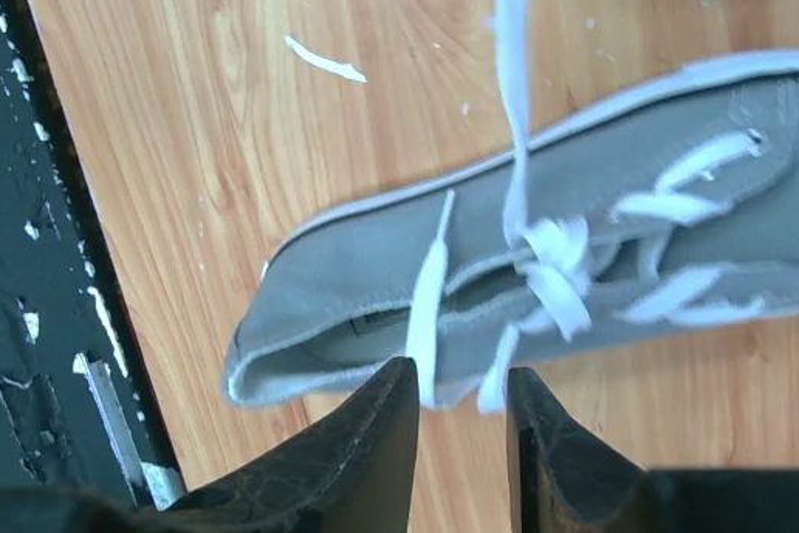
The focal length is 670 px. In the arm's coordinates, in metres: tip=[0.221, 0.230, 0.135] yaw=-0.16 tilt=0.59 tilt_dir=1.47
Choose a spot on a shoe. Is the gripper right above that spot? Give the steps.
Shoe: pixel (764, 183)
Where the gripper would land: (478, 293)
Error right in the picture: about 0.089 m
Error up in the picture: about 0.035 m
Picture right, in the arm's axes = (cos(yaw), sin(yaw)) = (cos(-0.16), sin(-0.16)) = (0.987, -0.159)
Picture up, in the arm's axes = (-sin(yaw), cos(yaw)) = (0.159, 0.987)
Move = error right * picture right + error up * picture up = 0.089 * (0.987, -0.159) + 0.035 * (0.159, 0.987) = (0.093, 0.020) m
Target = tip + move = (0.221, 0.230) + (0.093, 0.020) = (0.314, 0.250) m
Length of the move = sqrt(0.093^2 + 0.020^2) = 0.095 m
Lined up (within 0.02 m)? 0.095 >= 0.02, so no
